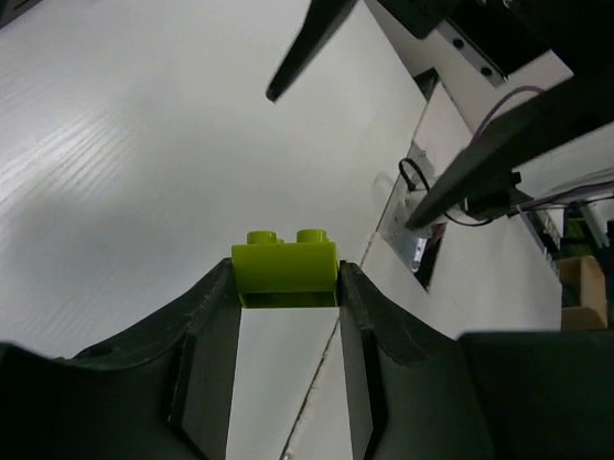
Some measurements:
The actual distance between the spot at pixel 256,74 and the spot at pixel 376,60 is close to 27 centimeters.
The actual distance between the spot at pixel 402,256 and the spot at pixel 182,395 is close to 53 centimeters.
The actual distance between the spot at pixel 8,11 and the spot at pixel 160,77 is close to 12 centimeters.
